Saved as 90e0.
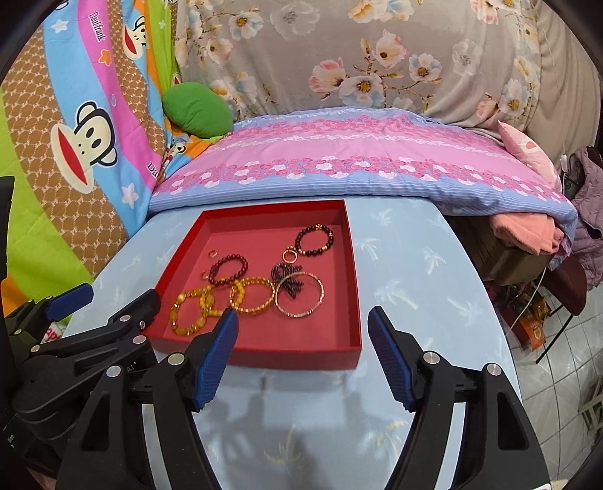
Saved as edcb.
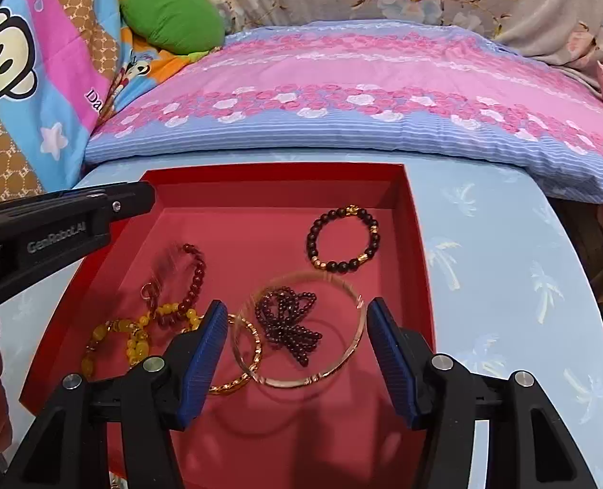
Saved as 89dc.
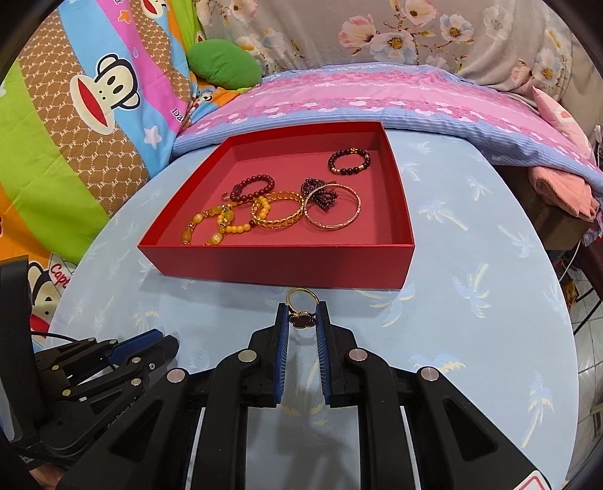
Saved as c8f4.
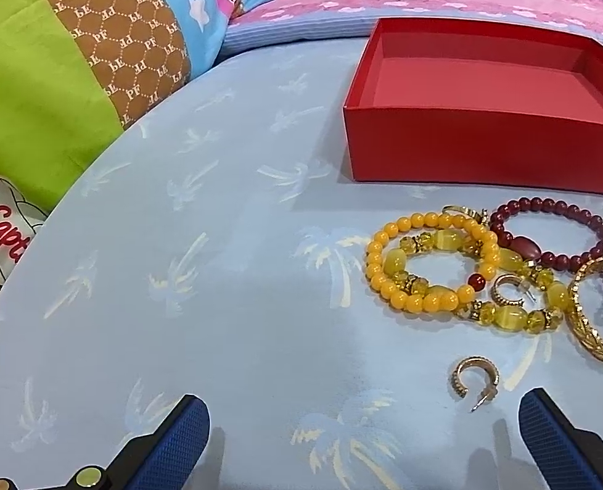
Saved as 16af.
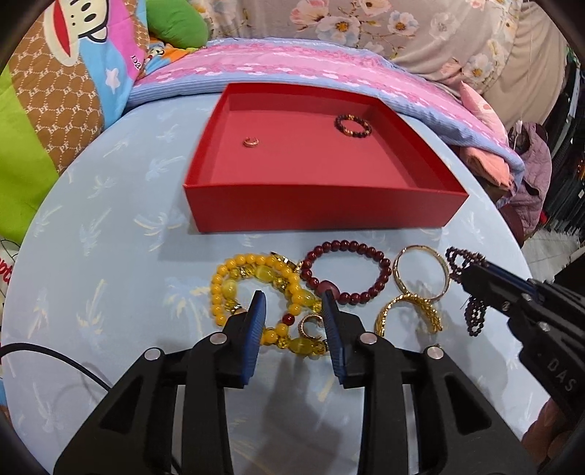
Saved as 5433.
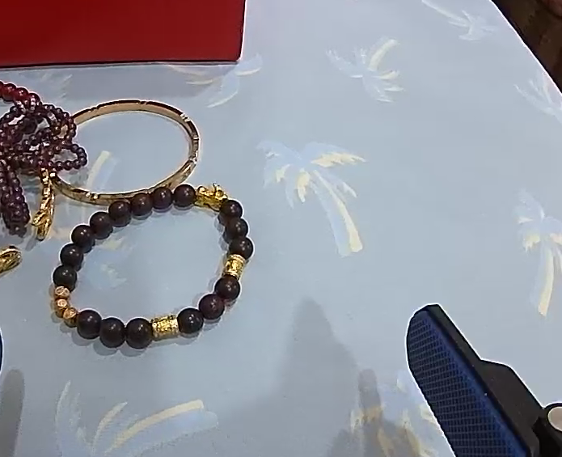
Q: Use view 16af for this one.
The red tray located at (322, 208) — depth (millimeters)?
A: ~157mm
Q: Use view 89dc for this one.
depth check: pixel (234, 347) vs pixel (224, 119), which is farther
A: pixel (224, 119)
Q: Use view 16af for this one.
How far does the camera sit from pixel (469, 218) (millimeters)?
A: ~221mm
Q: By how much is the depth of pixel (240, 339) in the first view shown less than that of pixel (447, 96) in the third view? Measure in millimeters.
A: 208mm
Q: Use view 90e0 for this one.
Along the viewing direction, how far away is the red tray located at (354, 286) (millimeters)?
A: ~226mm
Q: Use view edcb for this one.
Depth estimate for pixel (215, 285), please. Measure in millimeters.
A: ~218mm
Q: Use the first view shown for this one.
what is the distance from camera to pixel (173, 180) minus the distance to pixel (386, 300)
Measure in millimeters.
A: ~316mm
